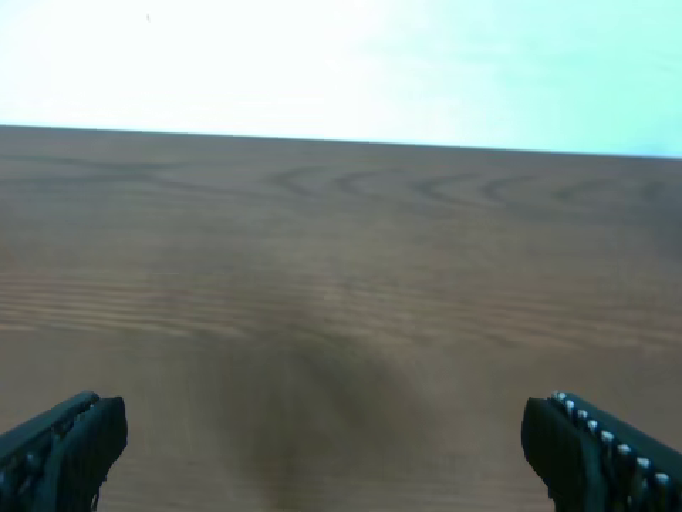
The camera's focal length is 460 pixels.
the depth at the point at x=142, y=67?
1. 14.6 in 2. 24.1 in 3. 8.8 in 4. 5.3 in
2
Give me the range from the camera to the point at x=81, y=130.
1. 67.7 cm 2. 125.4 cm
1
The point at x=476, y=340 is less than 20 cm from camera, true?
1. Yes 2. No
2
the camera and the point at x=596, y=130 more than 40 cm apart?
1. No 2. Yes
2
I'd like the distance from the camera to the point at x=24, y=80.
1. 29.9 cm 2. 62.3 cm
2
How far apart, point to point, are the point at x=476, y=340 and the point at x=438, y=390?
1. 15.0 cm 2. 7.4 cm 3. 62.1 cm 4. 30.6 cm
2
